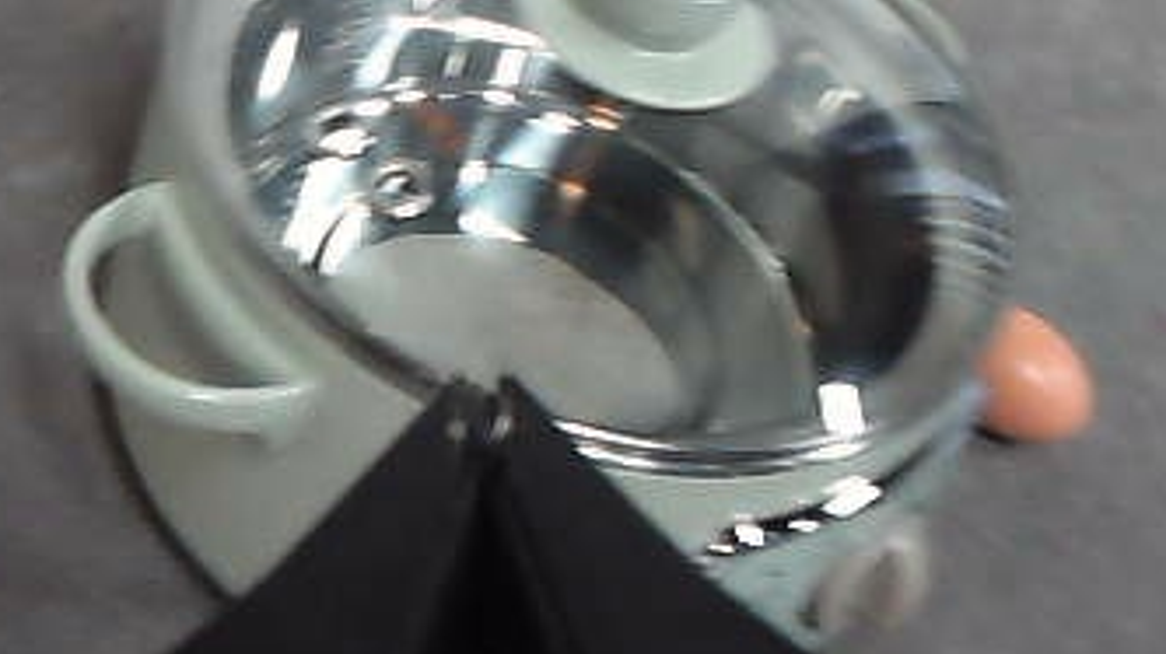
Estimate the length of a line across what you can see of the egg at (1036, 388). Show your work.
Actual span ≈ 4.4 cm
Opposite edges: (1036, 316), (1036, 442)
Apparent span = 442 - 316 = 126 px
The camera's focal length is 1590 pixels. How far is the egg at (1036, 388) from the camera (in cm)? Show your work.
Depth = focal length * actual span / apparent span = 1590 * 4.4 / 126 = 55.5 cm
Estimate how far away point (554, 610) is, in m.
0.091
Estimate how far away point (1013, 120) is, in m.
0.710
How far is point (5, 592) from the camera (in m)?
0.427
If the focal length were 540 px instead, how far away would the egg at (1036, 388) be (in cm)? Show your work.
Depth = focal length * actual span / apparent span = 540 * 4.4 / 126 = 18.9 cm
